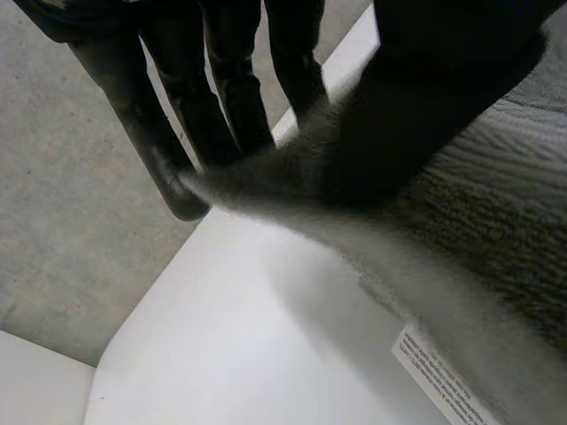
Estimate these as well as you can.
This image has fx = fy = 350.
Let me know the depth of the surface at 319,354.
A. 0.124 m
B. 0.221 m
B
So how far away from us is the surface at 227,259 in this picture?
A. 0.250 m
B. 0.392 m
B
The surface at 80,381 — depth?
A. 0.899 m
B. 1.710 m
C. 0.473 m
C
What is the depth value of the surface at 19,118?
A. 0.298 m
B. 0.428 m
B
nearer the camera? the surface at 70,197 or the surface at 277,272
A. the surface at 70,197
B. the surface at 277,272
B
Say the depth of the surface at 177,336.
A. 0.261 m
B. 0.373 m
B
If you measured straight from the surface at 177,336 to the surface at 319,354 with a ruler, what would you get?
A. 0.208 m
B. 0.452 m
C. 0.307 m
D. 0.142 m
A
